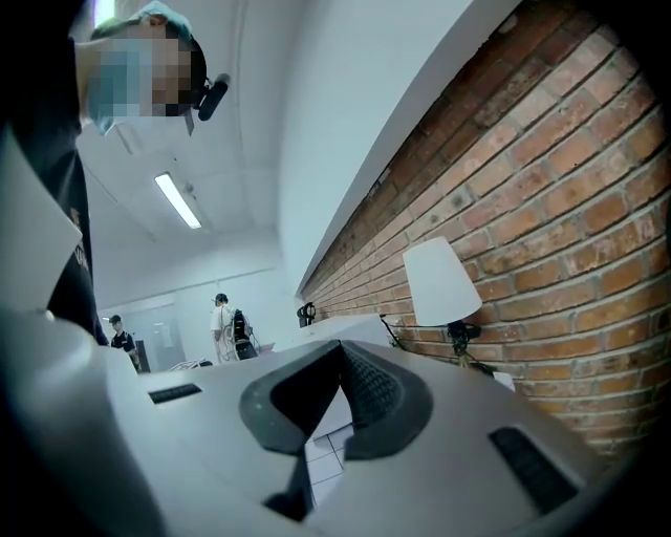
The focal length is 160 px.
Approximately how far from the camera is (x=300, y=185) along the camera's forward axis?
106.2 centimetres

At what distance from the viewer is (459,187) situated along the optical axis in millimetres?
316

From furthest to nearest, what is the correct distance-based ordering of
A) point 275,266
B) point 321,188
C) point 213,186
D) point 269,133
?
1. point 275,266
2. point 213,186
3. point 269,133
4. point 321,188

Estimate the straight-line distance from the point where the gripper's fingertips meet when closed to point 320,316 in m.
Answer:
1.966

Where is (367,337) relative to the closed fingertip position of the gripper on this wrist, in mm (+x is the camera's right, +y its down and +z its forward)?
(81, 137, 281)

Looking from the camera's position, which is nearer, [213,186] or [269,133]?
[269,133]

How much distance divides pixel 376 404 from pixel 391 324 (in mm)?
693

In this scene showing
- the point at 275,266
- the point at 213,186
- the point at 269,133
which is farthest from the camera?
the point at 275,266

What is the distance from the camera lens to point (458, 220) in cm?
34.3

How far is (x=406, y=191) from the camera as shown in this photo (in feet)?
1.549

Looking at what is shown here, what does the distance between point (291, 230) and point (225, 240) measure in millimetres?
2357

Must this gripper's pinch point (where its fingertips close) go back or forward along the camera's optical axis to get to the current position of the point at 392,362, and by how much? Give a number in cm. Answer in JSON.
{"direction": "back", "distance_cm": 3.2}

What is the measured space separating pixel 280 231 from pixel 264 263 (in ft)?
2.720

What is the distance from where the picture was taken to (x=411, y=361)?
0.075m

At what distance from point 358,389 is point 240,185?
278.8 cm

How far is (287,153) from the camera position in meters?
1.253

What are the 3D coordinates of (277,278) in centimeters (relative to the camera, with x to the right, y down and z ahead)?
(-126.3, 28.8, 310.1)

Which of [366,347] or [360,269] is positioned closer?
[366,347]

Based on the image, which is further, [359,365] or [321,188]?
[321,188]

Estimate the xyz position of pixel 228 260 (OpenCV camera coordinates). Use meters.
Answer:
(-2.309, -0.078, 2.898)

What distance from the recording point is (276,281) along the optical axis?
3.076 meters

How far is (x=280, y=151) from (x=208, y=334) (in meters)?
3.293

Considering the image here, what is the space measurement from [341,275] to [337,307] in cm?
37.5

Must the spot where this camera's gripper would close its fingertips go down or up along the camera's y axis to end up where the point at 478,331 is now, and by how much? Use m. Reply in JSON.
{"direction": "down", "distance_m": 0.119}

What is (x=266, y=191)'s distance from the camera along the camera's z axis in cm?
236.2

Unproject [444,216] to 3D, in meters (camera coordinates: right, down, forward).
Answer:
(0.287, -0.131, 0.378)

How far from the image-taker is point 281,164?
1.604 metres
